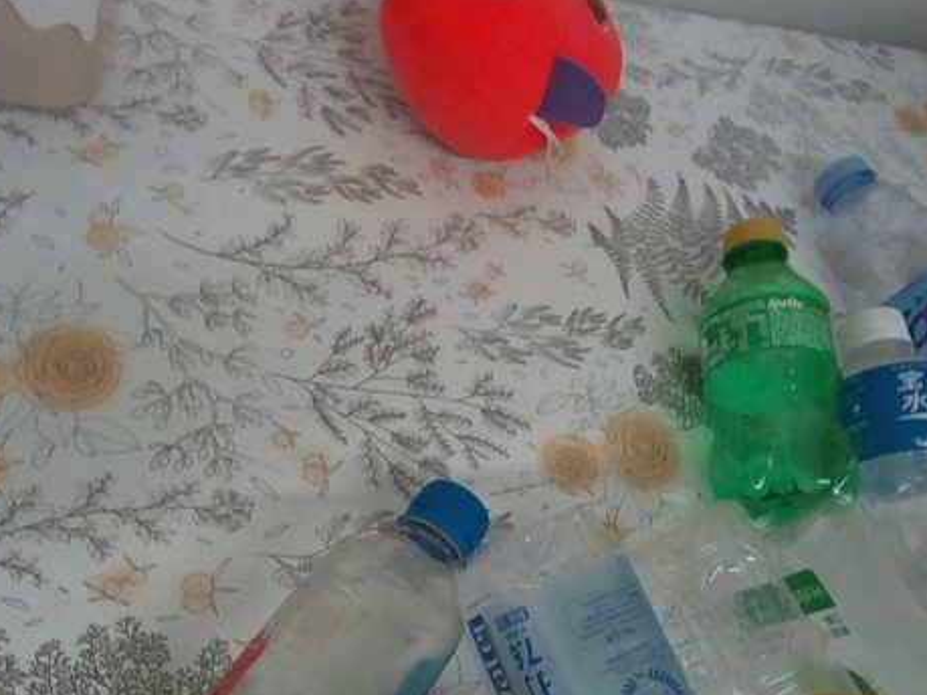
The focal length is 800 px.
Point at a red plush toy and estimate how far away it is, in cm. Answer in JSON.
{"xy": [503, 49], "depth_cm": 35.2}
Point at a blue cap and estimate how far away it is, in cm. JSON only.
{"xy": [849, 172], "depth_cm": 46.8}
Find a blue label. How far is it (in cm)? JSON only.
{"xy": [911, 405], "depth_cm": 36.6}
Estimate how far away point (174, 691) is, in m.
0.28
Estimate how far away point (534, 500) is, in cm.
35.7
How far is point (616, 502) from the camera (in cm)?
36.8
